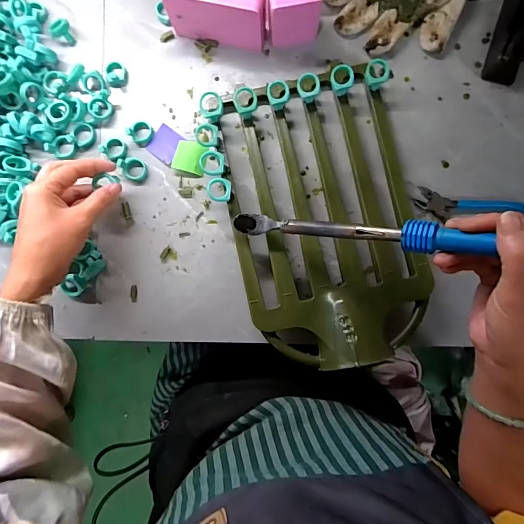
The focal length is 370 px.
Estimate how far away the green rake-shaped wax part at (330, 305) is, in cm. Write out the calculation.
Edges: (303, 74), (361, 366)
Actual size ≈ 32.6 cm
Apparent size = √((361 − 303)² + (366 − 74)²) = 298 px
Depth = focal length × actual size ÷ apparent size = 370 × 32.6 ÷ 298 = 40.5 cm
